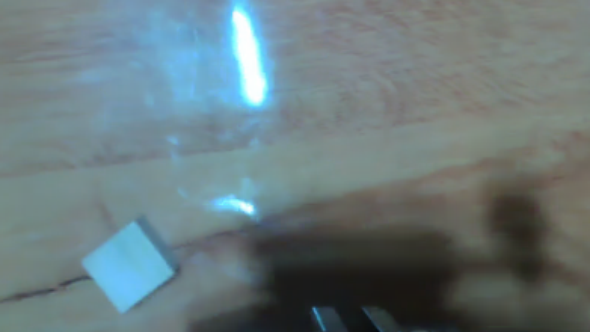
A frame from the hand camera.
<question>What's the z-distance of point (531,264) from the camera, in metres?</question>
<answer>0.342</answer>
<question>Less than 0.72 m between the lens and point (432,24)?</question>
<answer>yes</answer>
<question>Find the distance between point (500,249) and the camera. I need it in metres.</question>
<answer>0.341</answer>
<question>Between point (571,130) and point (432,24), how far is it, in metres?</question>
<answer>0.084</answer>
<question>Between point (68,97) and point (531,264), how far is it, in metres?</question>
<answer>0.238</answer>
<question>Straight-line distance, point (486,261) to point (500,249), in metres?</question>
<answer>0.009</answer>
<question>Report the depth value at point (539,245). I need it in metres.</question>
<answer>0.342</answer>
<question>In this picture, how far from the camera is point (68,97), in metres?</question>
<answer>0.320</answer>
